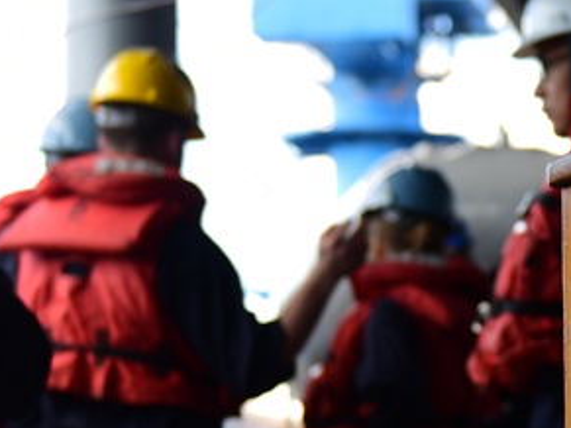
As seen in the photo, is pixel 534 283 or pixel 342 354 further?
pixel 342 354

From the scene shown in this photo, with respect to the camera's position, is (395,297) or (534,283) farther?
(395,297)

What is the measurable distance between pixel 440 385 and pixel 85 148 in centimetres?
158

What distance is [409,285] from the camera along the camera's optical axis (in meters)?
6.45

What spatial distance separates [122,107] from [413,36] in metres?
16.4

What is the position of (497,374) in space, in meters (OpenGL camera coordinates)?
(0.52, -0.39, -4.66)

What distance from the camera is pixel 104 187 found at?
5431 mm

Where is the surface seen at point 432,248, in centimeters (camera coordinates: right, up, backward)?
(53, -12, -681)

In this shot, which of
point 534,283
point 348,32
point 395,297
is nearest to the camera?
point 534,283

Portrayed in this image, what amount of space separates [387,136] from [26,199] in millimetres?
17239

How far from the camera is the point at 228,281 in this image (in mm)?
5167

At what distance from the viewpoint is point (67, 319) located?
5380mm

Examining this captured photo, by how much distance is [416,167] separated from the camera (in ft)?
22.8

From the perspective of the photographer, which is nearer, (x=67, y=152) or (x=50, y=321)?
(x=50, y=321)

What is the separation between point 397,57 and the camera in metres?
22.7

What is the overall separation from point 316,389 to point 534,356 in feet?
6.85

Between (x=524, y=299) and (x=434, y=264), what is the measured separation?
1.94 meters

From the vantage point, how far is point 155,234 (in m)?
5.30

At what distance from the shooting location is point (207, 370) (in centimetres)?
527

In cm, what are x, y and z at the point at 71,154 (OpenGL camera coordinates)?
(-77, 22, -690)

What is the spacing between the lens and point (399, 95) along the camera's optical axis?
23.1 meters

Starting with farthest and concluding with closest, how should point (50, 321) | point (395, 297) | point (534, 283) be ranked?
point (395, 297)
point (50, 321)
point (534, 283)

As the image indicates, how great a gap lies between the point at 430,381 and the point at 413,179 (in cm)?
90
